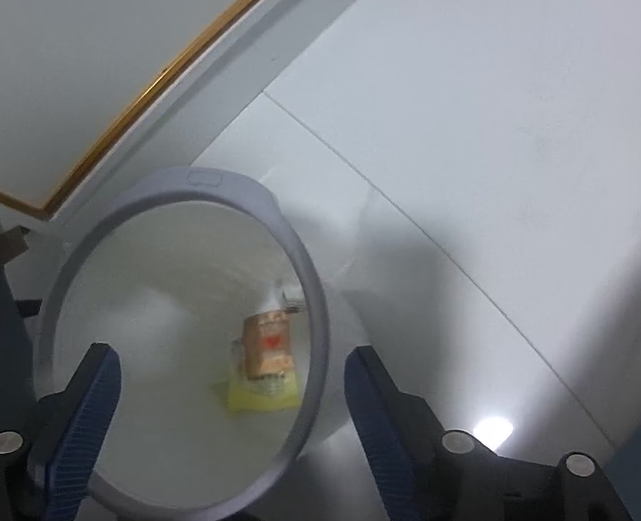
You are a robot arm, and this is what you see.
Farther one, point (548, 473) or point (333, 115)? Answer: Point (333, 115).
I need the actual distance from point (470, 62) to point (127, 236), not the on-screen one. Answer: About 390 mm.
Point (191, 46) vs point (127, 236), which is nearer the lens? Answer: Point (127, 236).
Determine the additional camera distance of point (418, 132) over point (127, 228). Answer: About 183 mm.
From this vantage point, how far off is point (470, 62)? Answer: About 432 mm.
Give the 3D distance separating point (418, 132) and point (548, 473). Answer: About 402 mm.
